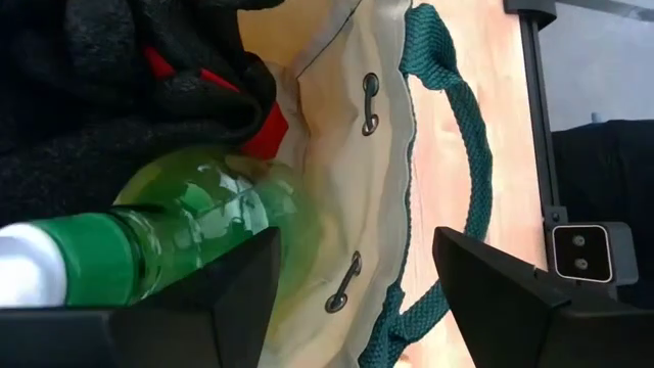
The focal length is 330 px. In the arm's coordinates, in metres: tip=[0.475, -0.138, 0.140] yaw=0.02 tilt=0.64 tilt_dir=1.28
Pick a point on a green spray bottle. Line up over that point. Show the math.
Green spray bottle: at (194, 225)
Where the gripper would land: (302, 260)
Offset right in the image ≈ -0.055 m
Offset up in the image ≈ 0.007 m
Image right, in the arm's axes = (cos(yaw), sin(yaw)) = (cos(0.02), sin(0.02)) = (1.000, 0.020)
Image up, in the arm's axes = (-sin(yaw), cos(yaw)) = (-0.020, 1.000)
Move = offset right × image right + offset up × image up = -0.055 × (1.000, 0.020) + 0.007 × (-0.020, 1.000) = (-0.055, 0.006) m
New position = tip + move = (0.475, -0.138) + (-0.055, 0.006) = (0.420, -0.132) m
Distance to move = √((-0.055)² + 0.006²) = 0.055 m
Lined up already (within 0.02 m)? 0.055 ≥ 0.02, so no
